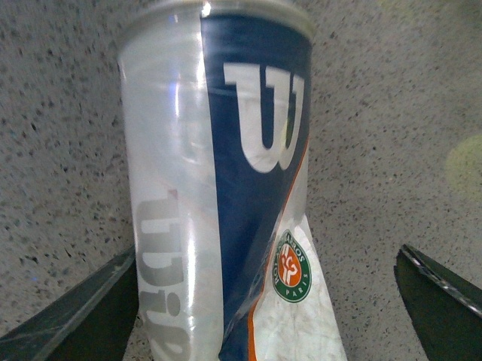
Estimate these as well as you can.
Per the wrist feed, pointing the jaws at the tennis can near 227,189 needs a move up.
For alignment with the tennis can near 227,189, the direction of travel is left.
